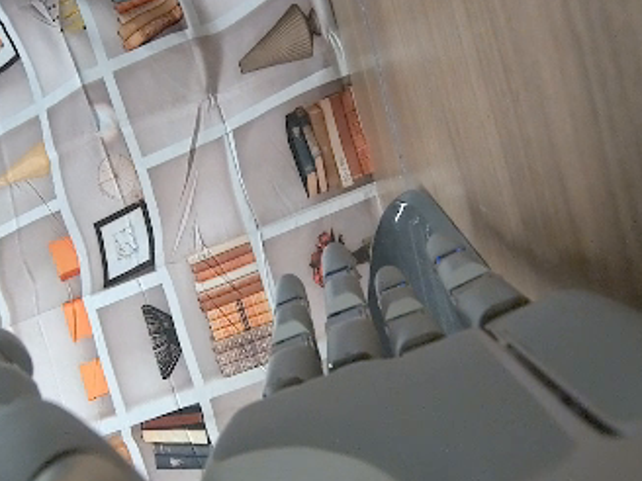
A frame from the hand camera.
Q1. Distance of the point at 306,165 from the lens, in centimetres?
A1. 66.1 cm.

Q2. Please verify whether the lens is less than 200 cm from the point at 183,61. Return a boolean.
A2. True

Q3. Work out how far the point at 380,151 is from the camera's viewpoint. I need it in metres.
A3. 0.501 m.

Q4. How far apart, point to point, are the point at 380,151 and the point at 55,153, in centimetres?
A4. 54.3 cm.

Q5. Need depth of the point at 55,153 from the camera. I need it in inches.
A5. 27.1 in.

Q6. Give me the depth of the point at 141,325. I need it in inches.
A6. 26.6 in.

